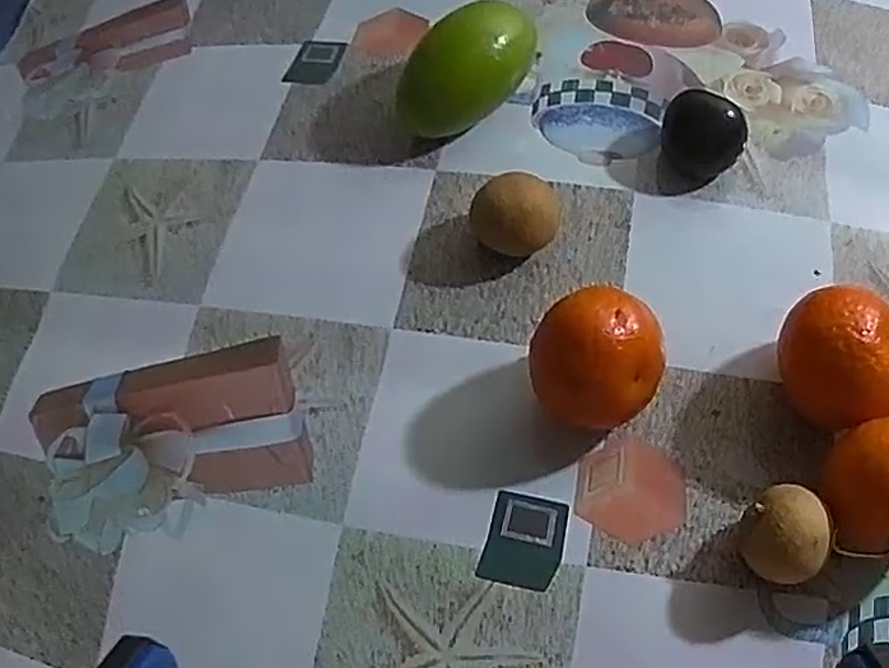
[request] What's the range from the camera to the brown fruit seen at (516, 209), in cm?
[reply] The camera is 22.5 centimeters from the brown fruit seen at (516, 209).
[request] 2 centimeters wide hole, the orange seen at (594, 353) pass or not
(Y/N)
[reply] N
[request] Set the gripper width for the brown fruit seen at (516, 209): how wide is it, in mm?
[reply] Close to 27 millimeters.
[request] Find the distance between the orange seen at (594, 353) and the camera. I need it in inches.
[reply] Looks like 7.6 inches.
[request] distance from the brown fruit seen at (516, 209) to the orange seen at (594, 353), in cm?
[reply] Somewhere around 5.8 centimeters.
